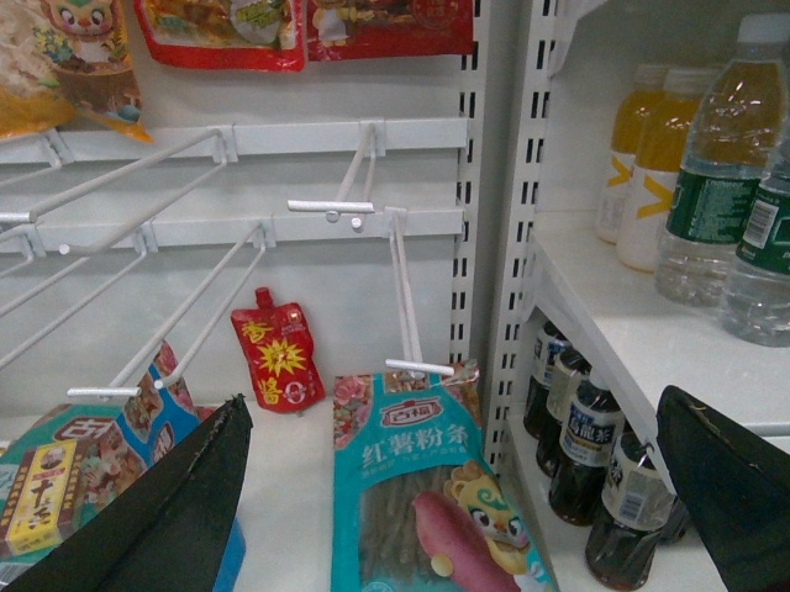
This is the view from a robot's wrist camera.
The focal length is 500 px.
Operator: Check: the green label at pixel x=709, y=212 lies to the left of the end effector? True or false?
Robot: False.
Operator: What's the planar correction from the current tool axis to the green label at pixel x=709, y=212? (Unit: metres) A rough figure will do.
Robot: Right by 0.24 metres and down by 0.06 metres.
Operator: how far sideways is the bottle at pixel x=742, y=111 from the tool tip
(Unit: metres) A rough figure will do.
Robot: Right by 0.24 metres.
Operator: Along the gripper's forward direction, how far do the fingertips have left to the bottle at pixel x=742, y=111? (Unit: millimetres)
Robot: 305 millimetres.
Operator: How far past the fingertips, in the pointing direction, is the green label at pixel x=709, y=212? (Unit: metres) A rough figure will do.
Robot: 0.30 metres.
